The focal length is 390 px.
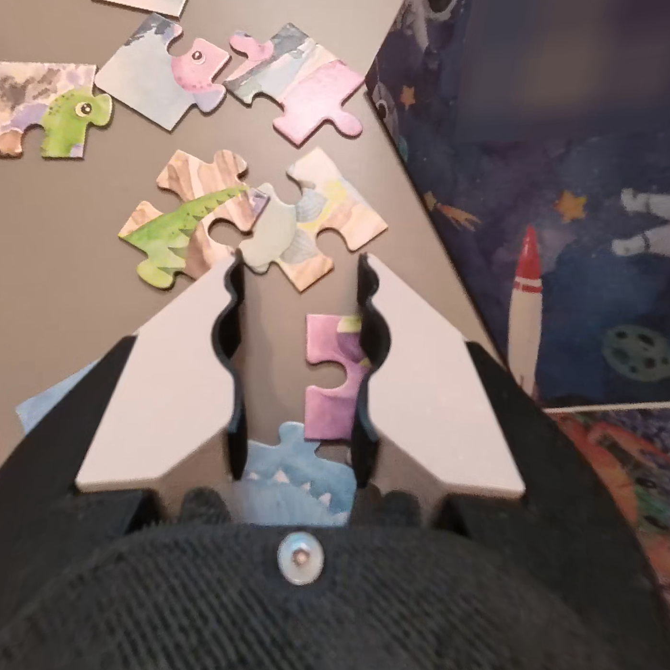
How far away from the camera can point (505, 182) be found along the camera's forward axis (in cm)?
12.4

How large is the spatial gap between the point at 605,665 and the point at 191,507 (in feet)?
0.172

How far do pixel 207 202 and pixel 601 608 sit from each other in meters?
0.156

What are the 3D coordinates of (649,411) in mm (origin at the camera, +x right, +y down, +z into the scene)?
(85, 20, 116)

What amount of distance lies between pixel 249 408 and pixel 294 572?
9.4cm

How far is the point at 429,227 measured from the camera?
0.159 metres

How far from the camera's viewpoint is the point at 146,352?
0.085 metres

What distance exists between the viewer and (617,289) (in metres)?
0.110

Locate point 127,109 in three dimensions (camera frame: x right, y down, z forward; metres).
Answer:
(-0.093, -0.101, 0.154)

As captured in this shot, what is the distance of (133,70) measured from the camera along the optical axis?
0.154 metres

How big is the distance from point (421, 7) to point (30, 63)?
0.171m

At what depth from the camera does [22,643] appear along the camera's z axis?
0.044 m

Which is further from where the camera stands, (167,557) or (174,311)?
(174,311)

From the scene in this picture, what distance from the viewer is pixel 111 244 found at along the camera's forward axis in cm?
14.8

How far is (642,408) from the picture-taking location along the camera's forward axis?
0.118 meters

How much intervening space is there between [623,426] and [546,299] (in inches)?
1.63

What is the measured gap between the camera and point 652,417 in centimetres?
11.6

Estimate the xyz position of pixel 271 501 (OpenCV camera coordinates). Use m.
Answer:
(-0.023, 0.057, 0.143)

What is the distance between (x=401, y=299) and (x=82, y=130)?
0.156m
